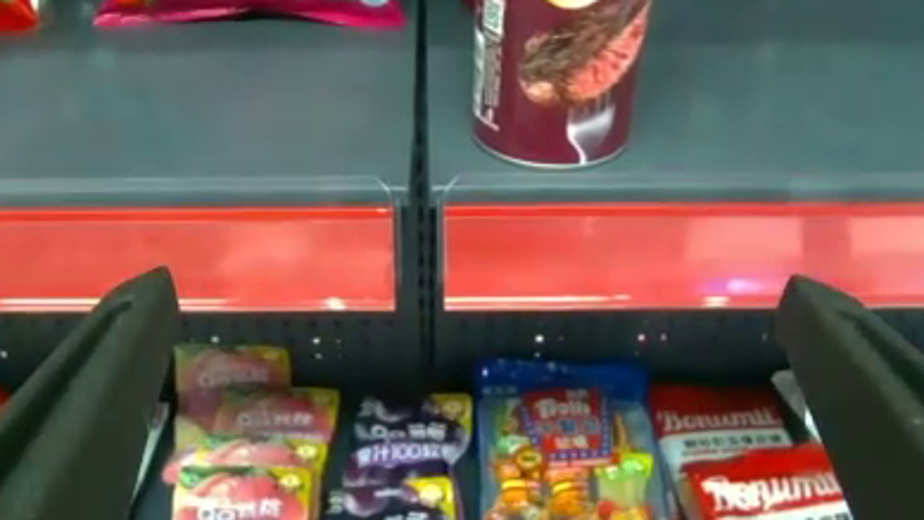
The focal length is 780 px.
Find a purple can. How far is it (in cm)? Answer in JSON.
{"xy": [557, 22], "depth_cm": 26.3}
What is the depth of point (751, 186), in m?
0.29
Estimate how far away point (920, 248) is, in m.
0.29
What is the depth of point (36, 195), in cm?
28.9
